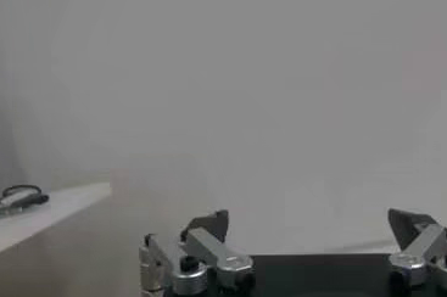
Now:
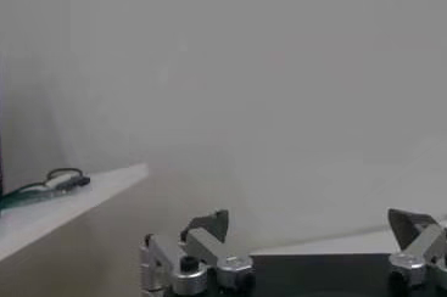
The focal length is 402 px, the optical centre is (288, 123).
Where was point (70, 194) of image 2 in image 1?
[27, 211]
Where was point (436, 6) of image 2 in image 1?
[396, 37]
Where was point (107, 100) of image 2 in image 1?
[71, 116]
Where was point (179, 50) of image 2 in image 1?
[147, 69]
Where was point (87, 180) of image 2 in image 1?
[45, 198]
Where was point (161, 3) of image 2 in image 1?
[131, 22]
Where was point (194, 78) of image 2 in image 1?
[161, 97]
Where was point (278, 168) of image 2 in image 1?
[242, 188]
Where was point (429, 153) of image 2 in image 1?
[388, 177]
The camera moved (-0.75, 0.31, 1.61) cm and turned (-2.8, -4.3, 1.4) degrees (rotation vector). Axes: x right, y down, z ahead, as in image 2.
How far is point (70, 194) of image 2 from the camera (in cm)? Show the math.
Match in image 1: (27, 211)
Lens distortion: small
Corrected for the turn = (27, 211) rotated by (2.8, 4.3, -1.4) degrees = (72, 193)
Parallax in x = 72 - 70 = 2 px, too small to triangulate
Depth by eye: about 53.7 cm
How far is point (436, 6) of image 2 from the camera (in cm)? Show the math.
Match in image 1: (396, 37)
Lens distortion: small
Corrected for the turn = (396, 37) rotated by (2.8, 4.3, -1.4) degrees = (428, 11)
Parallax in x = 428 - 436 = -8 px, too small to triangulate
Depth by eye: about 59.6 cm
